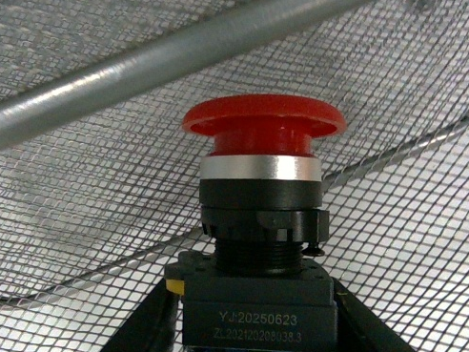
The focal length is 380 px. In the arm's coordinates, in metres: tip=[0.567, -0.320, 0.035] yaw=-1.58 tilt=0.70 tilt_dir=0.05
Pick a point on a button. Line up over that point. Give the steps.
Button: pixel (260, 198)
Going straight down, the gripper lands at: (243, 274)
Offset right in the image ≈ 0.002 m
Offset up in the image ≈ 0.016 m
Image right, in the arm's axes = (cos(yaw), sin(yaw)) = (cos(-1.58), sin(-1.58)) = (-0.009, -1.000)
Image up, in the arm's axes = (-sin(yaw), cos(yaw)) = (1.000, -0.009)
Move = offset right × image right + offset up × image up = 0.002 × (-0.009, -1.000) + 0.016 × (1.000, -0.009) = (0.016, -0.002) m
New position = tip + move = (0.567, -0.320) + (0.016, -0.002) = (0.583, -0.322) m
Distance to move = √(0.016² + (-0.002)²) = 0.016 m
Lined up before the move (within 0.02 m)? 0.016 < 0.02, so yes
